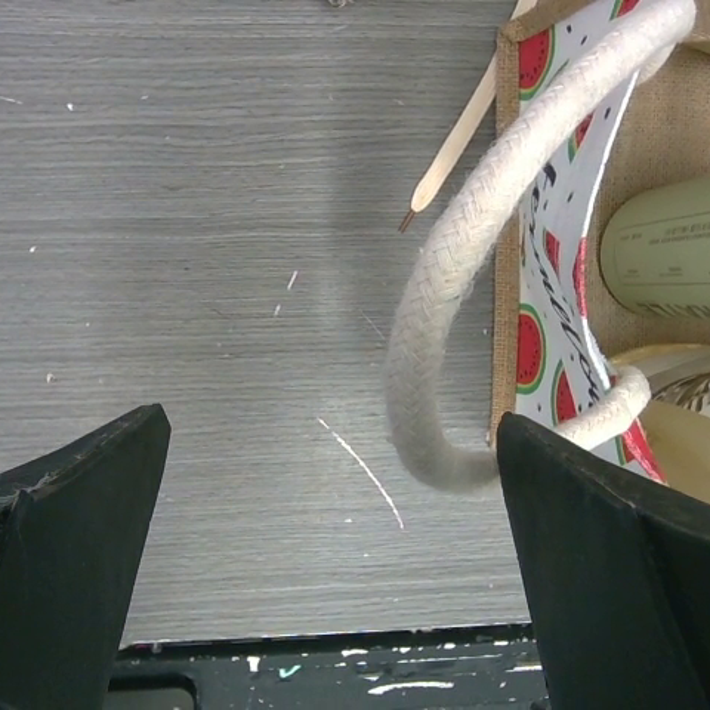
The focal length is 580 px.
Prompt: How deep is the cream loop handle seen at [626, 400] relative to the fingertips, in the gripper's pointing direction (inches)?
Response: 0.5 inches

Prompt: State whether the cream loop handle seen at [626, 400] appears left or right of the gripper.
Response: right

